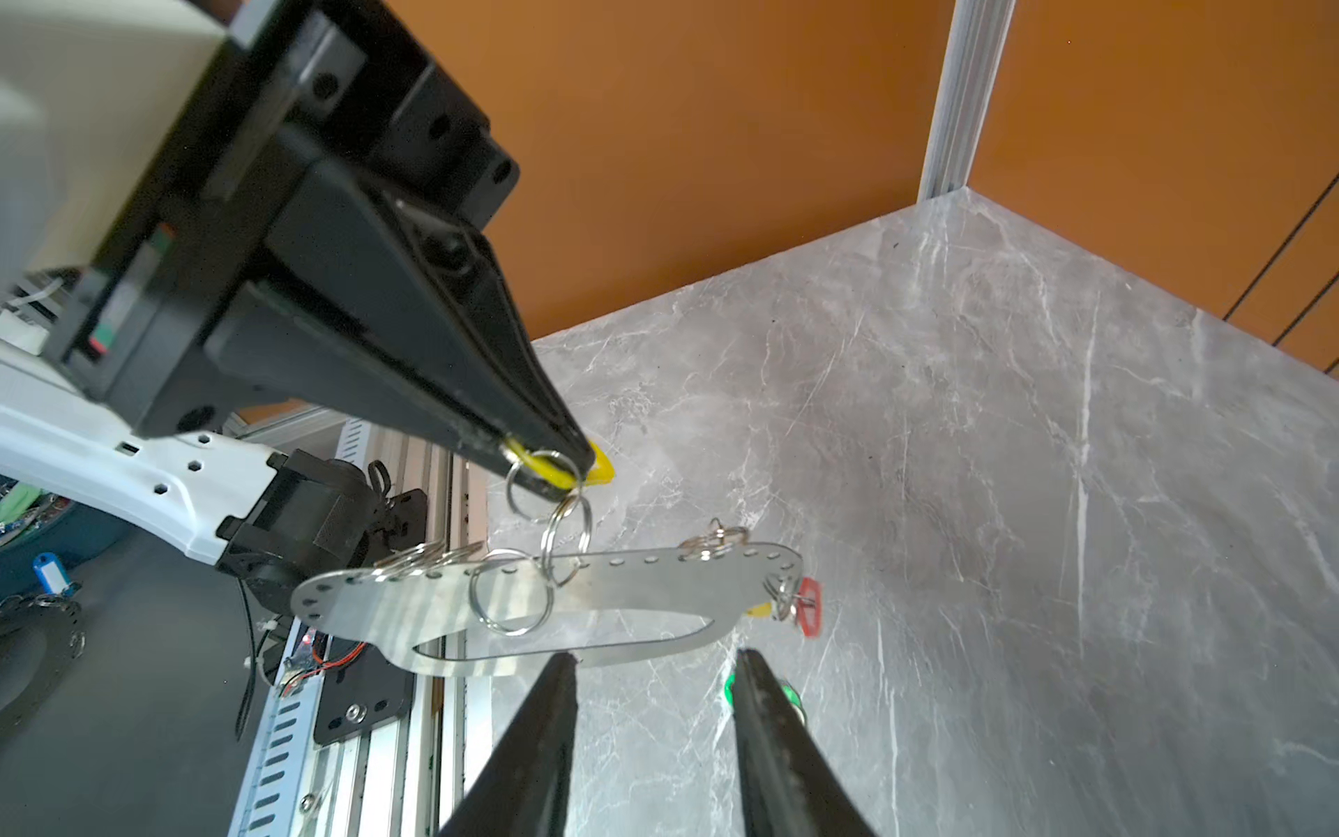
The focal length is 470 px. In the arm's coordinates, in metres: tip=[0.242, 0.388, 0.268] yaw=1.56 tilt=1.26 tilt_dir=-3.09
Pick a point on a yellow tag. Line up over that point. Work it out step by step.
Yellow tag: at (551, 472)
Where the gripper would land: (729, 823)
Error right in the image ≈ -0.021 m
Error up in the image ≈ 0.039 m
Image right, in the arm's axes = (cos(yaw), sin(yaw)) = (cos(1.56), sin(1.56)) = (0.011, 1.000)
Image up, in the arm's axes = (-sin(yaw), cos(yaw)) = (-1.000, 0.011)
Move = error right * image right + error up * image up = -0.021 * (0.011, 1.000) + 0.039 * (-1.000, 0.011) = (-0.039, -0.021) m
Goal = tip + move = (0.242, 0.388) + (-0.039, -0.021) = (0.203, 0.367) m
Length of the move = sqrt((-0.039)^2 + (-0.021)^2) = 0.044 m
Already lined up (within 0.02 m)? 0.044 >= 0.02, so no
